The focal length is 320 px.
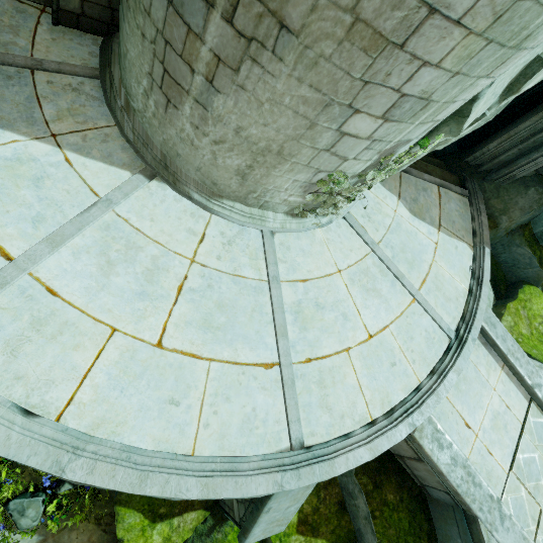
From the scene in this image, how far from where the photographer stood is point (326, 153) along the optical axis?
456cm

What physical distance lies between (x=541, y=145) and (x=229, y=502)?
11360 mm

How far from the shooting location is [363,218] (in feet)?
24.5

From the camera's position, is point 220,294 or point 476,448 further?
point 476,448

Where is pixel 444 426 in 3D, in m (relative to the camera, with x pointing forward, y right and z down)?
(6.76, 3.46, 3.08)

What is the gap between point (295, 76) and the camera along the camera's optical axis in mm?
3470

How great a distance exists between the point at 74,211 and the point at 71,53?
3.11 m

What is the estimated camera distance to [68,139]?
16.3ft

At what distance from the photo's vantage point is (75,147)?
16.4 feet

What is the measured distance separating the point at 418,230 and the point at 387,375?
3839mm

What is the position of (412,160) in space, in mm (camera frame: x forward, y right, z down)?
(6554, 2848, -2276)

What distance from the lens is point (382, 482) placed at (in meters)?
6.94

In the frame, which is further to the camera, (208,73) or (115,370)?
(115,370)

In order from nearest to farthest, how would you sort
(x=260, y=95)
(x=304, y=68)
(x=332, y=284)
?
(x=304, y=68) < (x=260, y=95) < (x=332, y=284)

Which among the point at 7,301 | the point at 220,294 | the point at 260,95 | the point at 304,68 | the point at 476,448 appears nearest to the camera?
the point at 304,68

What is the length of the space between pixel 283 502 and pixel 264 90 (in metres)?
5.99

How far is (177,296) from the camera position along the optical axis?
503 centimetres

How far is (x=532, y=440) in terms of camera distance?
7.72 metres

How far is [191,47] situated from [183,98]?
742mm

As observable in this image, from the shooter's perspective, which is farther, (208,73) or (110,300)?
(110,300)

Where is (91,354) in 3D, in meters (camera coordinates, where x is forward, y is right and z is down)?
(4.30, -2.40, 1.09)

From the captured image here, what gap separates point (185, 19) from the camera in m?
3.49

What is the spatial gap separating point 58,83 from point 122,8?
1.66 m
